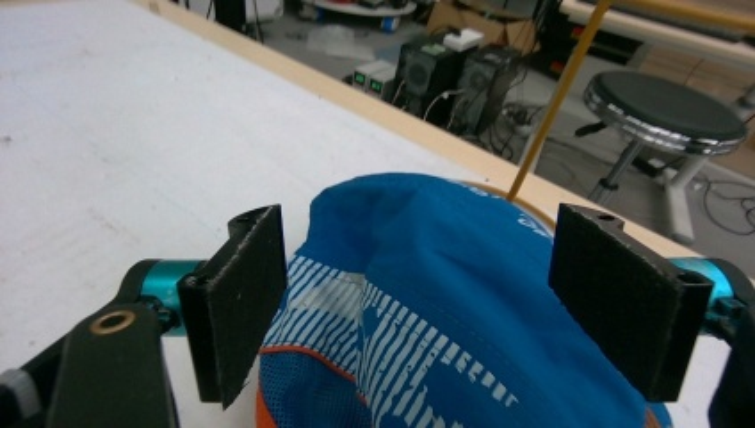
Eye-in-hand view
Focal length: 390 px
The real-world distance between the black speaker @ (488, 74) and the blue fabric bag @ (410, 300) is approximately 1599 mm.
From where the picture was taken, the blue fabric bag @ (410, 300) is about 127 mm away.
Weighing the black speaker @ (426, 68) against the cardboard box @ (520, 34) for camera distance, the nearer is the black speaker.
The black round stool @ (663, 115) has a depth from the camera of 766 mm.
